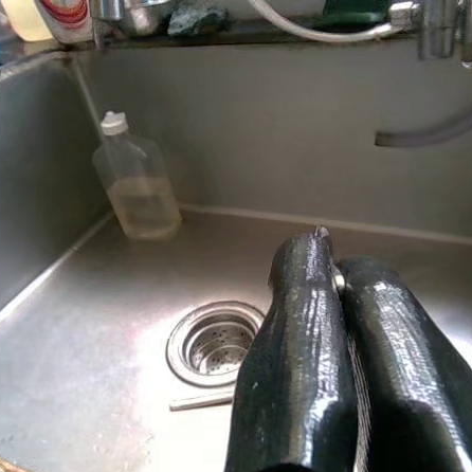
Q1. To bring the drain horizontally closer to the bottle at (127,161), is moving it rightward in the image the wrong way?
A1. yes

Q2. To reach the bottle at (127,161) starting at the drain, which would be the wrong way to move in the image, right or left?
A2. right

